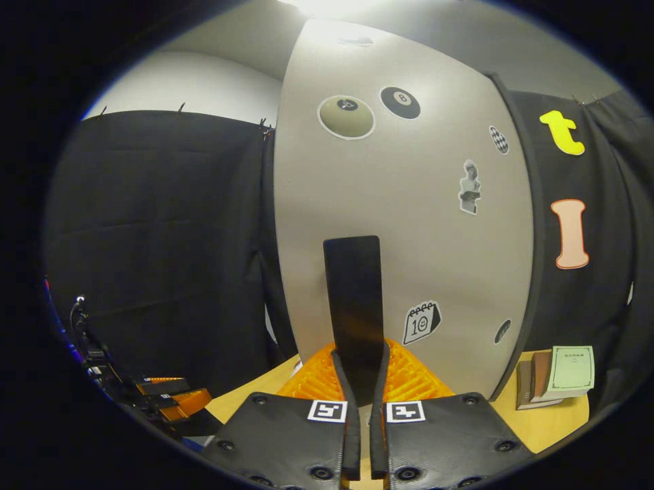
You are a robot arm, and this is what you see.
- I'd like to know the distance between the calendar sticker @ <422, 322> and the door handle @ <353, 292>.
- 8 centimetres
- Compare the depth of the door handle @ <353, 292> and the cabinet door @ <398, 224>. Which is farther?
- the cabinet door
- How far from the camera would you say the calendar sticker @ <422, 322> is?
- 16 centimetres
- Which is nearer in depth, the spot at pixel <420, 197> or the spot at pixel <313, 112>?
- the spot at pixel <313, 112>
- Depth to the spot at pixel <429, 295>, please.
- 16 centimetres
